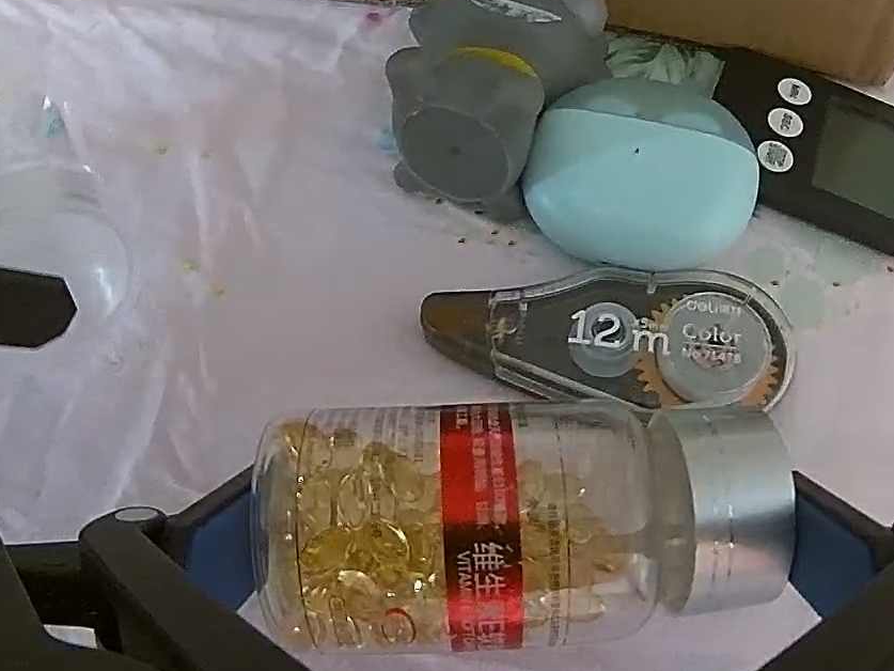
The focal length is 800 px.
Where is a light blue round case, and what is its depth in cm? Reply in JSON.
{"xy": [645, 176], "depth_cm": 18.6}
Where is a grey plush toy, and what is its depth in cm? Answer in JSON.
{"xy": [503, 46], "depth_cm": 19.3}
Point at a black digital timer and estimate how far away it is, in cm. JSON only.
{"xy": [841, 156], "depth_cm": 21.3}
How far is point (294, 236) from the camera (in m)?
0.20
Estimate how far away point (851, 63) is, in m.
0.23
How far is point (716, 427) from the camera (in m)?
0.13
